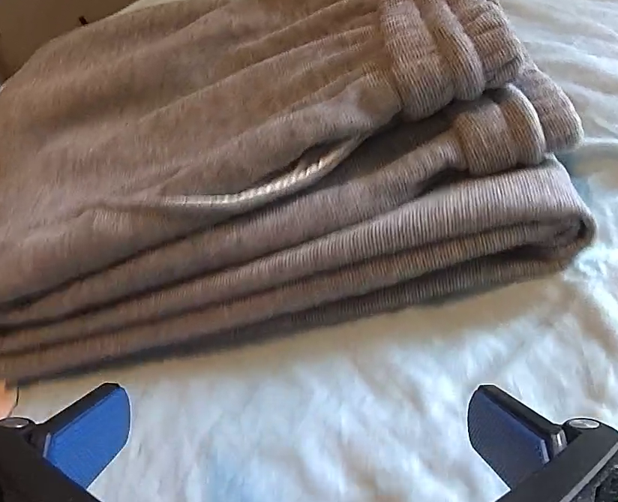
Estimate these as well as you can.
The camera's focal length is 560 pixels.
I'd like the distance from the camera to the grey pants near (245, 172).
a) 106 mm
b) 201 mm
b

How far off is the point at (476, 80) from whoever took this picture?
a) 192 mm
b) 343 mm
c) 613 mm
a

How much farther off is the point at (39, 270) than the point at (377, 470)?
a) 88 mm
b) 35 mm
c) 56 mm
d) 139 mm
b

Give the 3D distance separating the point at (589, 309) and the point at (377, 470).
a) 94 mm
b) 527 mm
c) 167 mm
d) 297 mm
a

From where the camera stands, is the point at (589, 309) or the point at (88, 52) closer?
a) the point at (589, 309)
b) the point at (88, 52)
a

What distance separates the point at (453, 209) from the camera?
a) 189 mm
b) 300 mm
a

